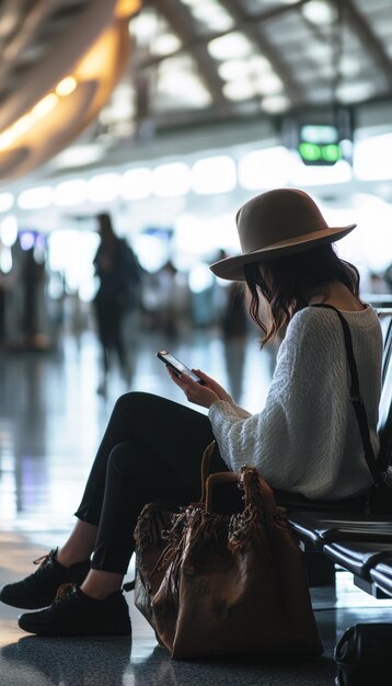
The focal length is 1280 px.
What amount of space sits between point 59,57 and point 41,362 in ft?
31.6

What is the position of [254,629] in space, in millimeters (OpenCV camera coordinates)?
(131, 639, 2848)

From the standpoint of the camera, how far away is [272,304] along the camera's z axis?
3158mm

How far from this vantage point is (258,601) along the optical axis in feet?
9.25

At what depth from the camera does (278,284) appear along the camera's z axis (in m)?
3.16

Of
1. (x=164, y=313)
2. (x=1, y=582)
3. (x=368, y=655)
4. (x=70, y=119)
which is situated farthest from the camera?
(x=164, y=313)

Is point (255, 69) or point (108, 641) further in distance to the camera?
point (255, 69)

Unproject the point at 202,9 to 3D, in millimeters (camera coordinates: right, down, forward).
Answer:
(131, -7229, 27656)

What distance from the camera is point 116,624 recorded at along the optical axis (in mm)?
3312

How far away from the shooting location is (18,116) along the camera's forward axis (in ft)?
85.5

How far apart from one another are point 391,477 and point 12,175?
23526 mm

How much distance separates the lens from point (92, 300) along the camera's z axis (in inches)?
458

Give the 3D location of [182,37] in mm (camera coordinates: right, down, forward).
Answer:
(-308, -6862, 28703)

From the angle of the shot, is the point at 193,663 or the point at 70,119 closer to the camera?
the point at 193,663

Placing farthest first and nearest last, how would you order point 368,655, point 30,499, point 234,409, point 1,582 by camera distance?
point 30,499
point 1,582
point 234,409
point 368,655

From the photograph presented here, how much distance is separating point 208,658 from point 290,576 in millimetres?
342

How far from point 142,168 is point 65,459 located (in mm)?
28943

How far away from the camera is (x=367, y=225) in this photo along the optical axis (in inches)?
1345

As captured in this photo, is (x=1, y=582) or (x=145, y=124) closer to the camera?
(x=1, y=582)

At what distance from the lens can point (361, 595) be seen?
3926 millimetres

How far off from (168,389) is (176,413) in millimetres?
8254

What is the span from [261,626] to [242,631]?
0.15ft

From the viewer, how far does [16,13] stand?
75.0ft
